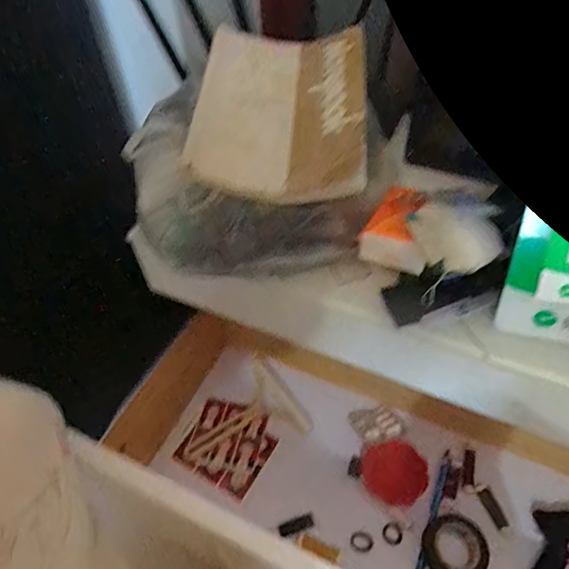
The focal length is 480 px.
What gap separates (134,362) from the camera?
24.95 inches

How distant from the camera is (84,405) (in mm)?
624

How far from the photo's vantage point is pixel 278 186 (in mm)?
353

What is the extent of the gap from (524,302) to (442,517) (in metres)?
0.28

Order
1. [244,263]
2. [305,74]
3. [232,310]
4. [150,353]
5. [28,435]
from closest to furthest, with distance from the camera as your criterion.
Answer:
[28,435]
[244,263]
[305,74]
[232,310]
[150,353]

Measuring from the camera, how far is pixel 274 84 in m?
0.42

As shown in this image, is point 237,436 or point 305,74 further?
point 237,436

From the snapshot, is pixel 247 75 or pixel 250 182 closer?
pixel 250 182

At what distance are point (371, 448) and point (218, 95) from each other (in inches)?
16.12

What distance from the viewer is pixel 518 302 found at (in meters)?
0.35

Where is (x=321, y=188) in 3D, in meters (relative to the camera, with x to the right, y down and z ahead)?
(0.026, -0.069, 0.344)

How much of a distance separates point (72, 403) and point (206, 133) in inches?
16.52

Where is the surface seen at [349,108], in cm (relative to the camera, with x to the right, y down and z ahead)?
(5.3, -14.2, 38.6)

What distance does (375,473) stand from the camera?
54.0 centimetres

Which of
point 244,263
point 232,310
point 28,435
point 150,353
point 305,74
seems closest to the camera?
point 28,435

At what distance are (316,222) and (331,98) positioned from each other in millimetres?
112

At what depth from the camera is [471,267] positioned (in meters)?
0.36

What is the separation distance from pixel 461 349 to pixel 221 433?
0.32 metres

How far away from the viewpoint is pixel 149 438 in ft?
1.89

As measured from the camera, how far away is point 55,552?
0.34 meters

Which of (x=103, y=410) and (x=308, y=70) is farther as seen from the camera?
(x=103, y=410)

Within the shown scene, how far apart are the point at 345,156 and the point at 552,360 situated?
0.22 meters

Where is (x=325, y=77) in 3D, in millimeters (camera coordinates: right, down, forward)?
(36, -182, 419)
